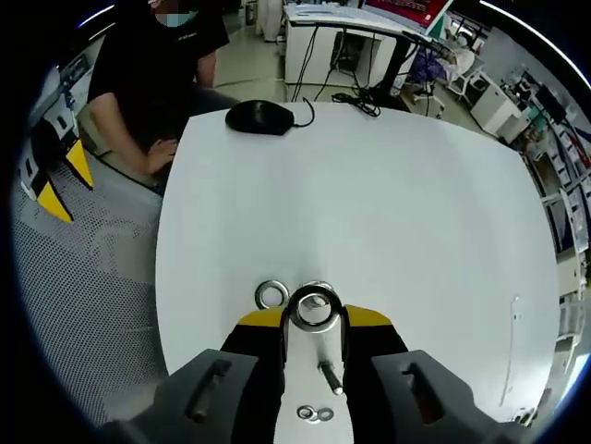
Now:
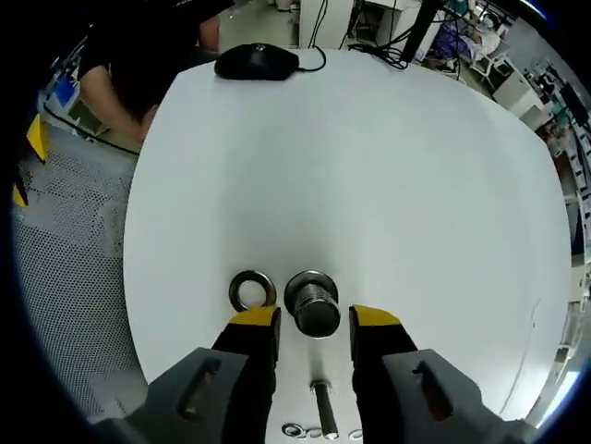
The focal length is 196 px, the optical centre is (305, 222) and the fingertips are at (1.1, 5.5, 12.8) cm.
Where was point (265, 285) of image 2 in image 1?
[281, 291]
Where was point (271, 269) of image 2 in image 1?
[285, 279]
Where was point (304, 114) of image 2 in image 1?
[300, 164]
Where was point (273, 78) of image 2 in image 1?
[274, 132]
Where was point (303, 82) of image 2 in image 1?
[298, 136]
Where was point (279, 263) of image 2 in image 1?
[290, 274]
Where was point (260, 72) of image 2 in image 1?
[263, 128]
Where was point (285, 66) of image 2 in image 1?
[282, 121]
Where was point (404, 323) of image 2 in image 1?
[394, 324]
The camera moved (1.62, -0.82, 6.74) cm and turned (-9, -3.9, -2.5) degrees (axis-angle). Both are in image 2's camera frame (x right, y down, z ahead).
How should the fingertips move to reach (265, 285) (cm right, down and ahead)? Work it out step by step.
In image 1: (281, 291)
Lens distortion: small
Without the rotation = (281, 291) rotated by (9, 3.9, 2.5) degrees = (293, 257)
Disparity in x = 293 - 265 = 28 px
Pixels from centre = 293 - 305 = -12 px
Depth = (focal length × move right - pixels from centre × move ahead) / disparity = (196 × 1.62 - (-12) × 6.74) / 28 = (317.52 - (-80.88)) / 28 = 398.4 / 28 = 14.2 cm
Right of the camera ≈ -3.1 cm
Down from the camera ≈ 4.8 cm
From the fingertips = (right, down, depth) - fingertips = (-3.1, 4.8, 14.2) - (1.1, 5.5, 12.8) = (-4.2, -0.7, 1.4) cm
Between the fingers? maybe
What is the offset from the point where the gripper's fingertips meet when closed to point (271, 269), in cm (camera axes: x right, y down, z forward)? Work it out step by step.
In image 1: (285, 279)
Lens distortion: small
Without the rotation = (285, 279) rotated by (9, 3.9, 2.5) degrees = (297, 246)
Disparity in x = 297 - 271 = 26 px
Pixels from centre = 297 - 305 = -8 px
Depth = (focal length × move right - pixels from centre × move ahead) / disparity = (196 × 1.62 - (-8) × 6.74) / 26 = (317.52 - (-53.92)) / 26 = 371.44 / 26 = 14.3 cm
Right of the camera ≈ -2.5 cm
Down from the camera ≈ 3.6 cm
From the fingertips = (right, down, depth) - fingertips = (-2.5, 3.6, 14.3) - (1.1, 5.5, 12.8) = (-3.6, -1.9, 1.5) cm
Between the fingers? no
